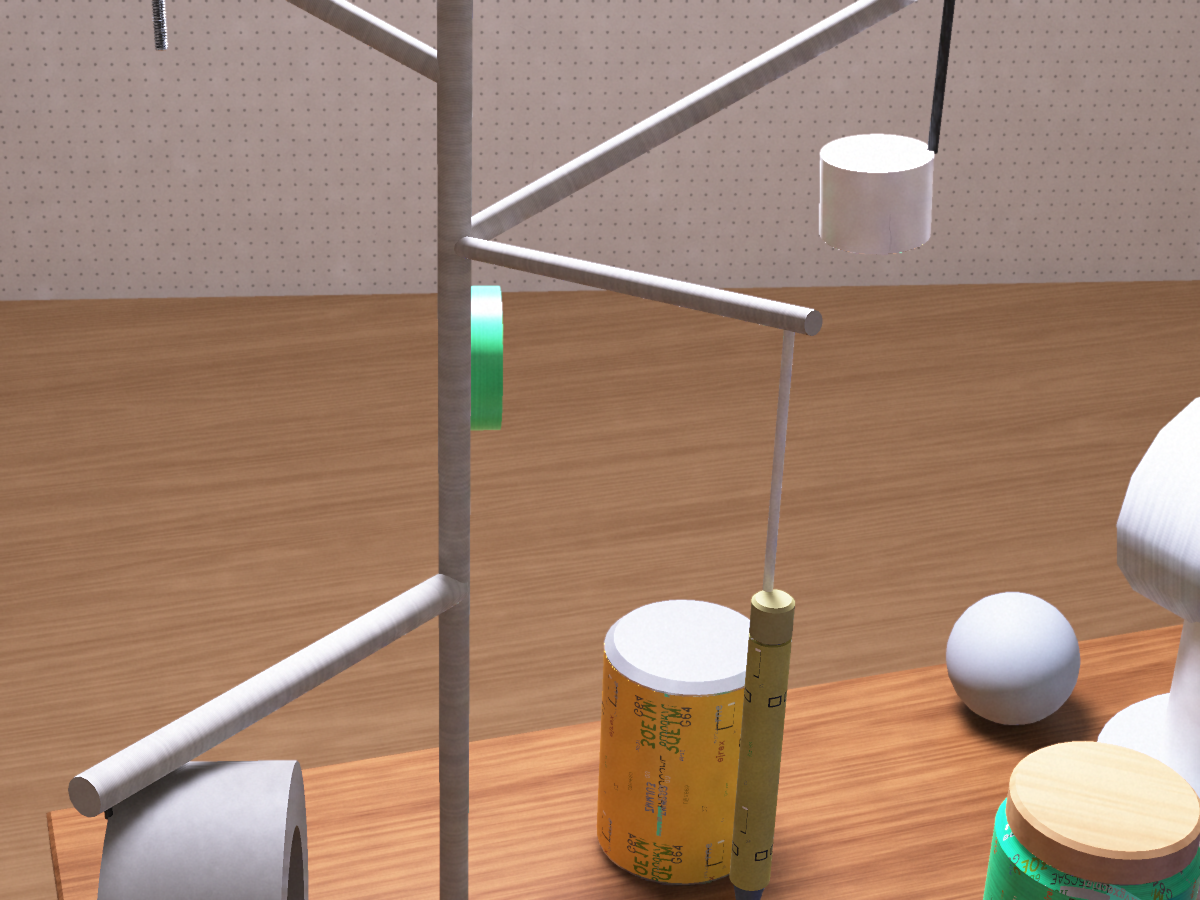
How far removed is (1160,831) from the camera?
0.715 meters

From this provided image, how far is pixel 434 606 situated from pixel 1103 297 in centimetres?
294.3

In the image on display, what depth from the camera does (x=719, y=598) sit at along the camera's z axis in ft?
8.281

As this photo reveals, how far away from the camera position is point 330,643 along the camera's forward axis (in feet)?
2.032

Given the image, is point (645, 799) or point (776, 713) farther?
point (645, 799)

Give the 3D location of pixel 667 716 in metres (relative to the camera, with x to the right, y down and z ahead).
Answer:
(0.029, 0.114, 0.862)

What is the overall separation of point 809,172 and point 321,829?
8.315ft

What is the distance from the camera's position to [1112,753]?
2.482 ft

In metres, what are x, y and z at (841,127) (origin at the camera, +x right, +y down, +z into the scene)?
(0.396, -0.529, 3.313)

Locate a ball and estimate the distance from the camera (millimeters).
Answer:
[1013, 658], 990 millimeters

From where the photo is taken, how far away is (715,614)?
90.6cm

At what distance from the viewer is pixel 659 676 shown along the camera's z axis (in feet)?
2.821

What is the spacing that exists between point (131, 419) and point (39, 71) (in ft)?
1.983

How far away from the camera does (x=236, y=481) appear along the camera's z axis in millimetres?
2753

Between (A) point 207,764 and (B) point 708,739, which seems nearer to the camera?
(A) point 207,764

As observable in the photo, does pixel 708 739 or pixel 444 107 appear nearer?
pixel 444 107

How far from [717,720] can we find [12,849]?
4.515ft

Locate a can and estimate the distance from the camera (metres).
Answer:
(671,740), 0.867 metres

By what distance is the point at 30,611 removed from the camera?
2.443 m
